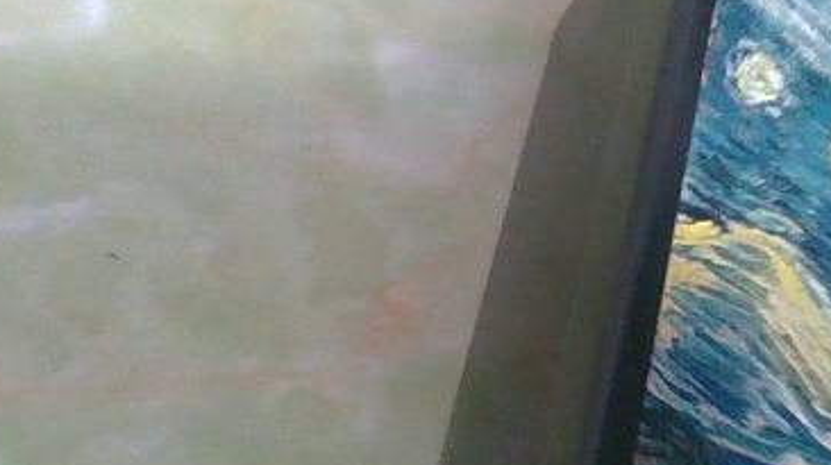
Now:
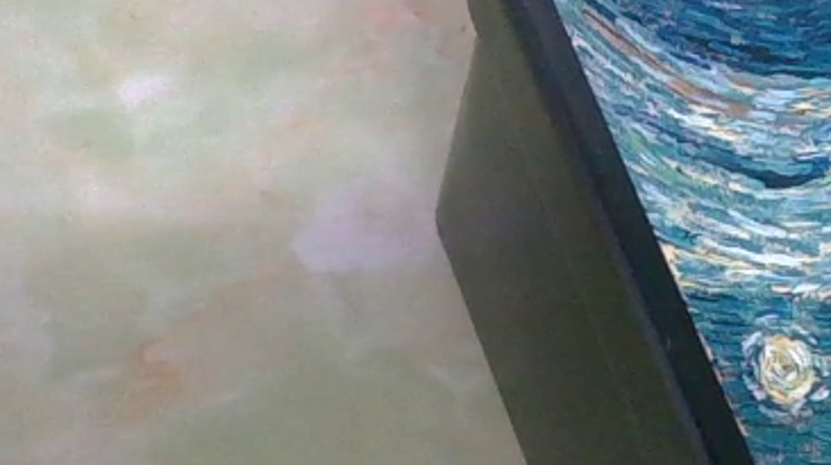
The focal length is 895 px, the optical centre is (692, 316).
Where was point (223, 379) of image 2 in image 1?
[450, 324]
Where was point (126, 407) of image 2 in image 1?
[370, 335]
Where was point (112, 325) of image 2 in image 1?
[362, 260]
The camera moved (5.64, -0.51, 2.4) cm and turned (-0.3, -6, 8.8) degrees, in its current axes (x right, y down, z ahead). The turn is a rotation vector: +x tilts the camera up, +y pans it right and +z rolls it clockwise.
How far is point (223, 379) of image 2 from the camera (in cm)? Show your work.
Match in image 1: (450, 324)
Lens distortion: small
With the camera's turn undone = (450, 324) rotated by (0.3, 6, -8.8) degrees = (551, 348)
Disparity in x = 551 - 223 = 328 px
Pixels from centre = 551 - 692 = -141 px
Depth = (focal length × move right - pixels from centre × move ahead) / disparity = (895 × 5.64 - (-141) × 2.4) / 328 = (5047.8 - (-338.4)) / 328 = 5386.2 / 328 = 16.4 cm
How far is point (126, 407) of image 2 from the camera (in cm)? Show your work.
Match in image 1: (370, 335)
Lens distortion: small
With the camera's turn undone = (370, 335) rotated by (0.3, 6, -8.8) degrees = (478, 370)
Disparity in x = 478 - 126 = 352 px
Pixels from centre = 478 - 692 = -214 px
Depth = (focal length × move right - pixels from centre × move ahead) / disparity = (895 × 5.64 - (-214) × 2.4) / 352 = (5047.8 - (-513.6)) / 352 = 5561.4 / 352 = 15.8 cm
